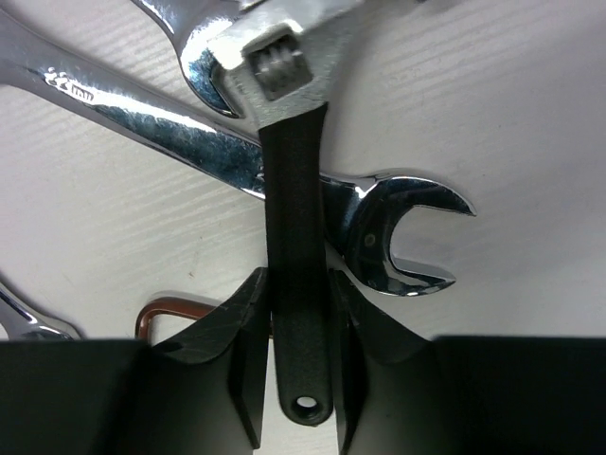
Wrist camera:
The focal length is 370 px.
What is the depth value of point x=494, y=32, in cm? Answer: approx. 11.4 centimetres
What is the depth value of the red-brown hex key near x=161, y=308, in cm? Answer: approx. 15.8 centimetres
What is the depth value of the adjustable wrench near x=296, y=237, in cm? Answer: approx. 12.9 centimetres
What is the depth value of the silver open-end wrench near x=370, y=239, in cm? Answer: approx. 13.5 centimetres
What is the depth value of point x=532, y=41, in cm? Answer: approx. 11.4 centimetres
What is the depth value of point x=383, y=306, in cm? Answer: approx. 15.0 centimetres
